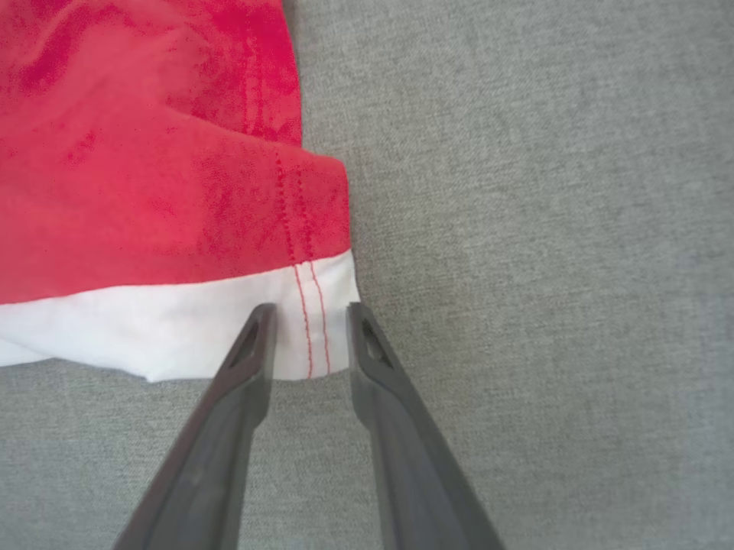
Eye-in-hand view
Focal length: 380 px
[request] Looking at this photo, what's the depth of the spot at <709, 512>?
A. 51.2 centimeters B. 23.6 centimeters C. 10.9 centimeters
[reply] C
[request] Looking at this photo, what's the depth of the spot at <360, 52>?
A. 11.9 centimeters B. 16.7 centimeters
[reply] A
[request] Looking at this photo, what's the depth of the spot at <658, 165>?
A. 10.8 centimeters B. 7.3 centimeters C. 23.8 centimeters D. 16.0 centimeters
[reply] A
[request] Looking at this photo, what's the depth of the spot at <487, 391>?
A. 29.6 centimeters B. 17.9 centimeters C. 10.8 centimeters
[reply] C
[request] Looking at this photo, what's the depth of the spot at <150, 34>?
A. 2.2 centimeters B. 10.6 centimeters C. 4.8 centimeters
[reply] B
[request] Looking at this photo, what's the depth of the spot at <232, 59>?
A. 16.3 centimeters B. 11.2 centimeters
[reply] B
